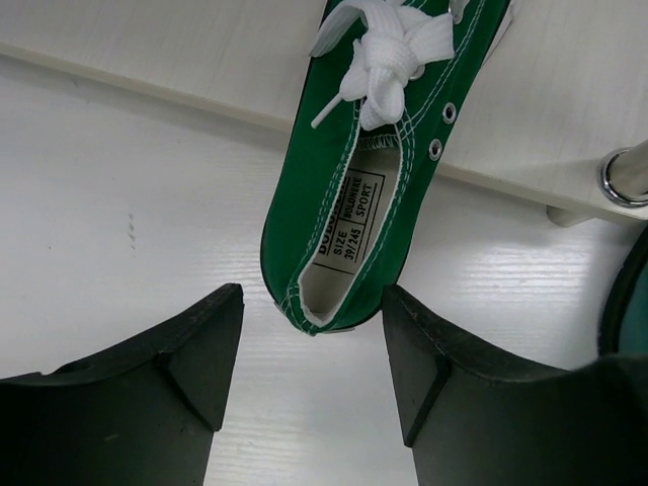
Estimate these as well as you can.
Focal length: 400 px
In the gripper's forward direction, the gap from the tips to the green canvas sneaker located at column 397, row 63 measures 3.8 centimeters.
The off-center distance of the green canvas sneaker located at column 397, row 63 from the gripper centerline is 2.8 centimeters to the right.
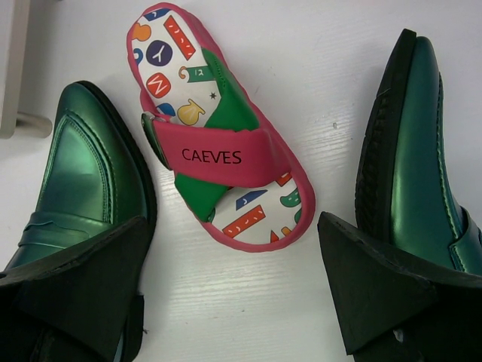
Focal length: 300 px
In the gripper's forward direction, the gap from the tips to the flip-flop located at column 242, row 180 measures 5.8 centimeters.
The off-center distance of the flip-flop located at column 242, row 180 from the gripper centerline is 0.5 centimeters to the right.
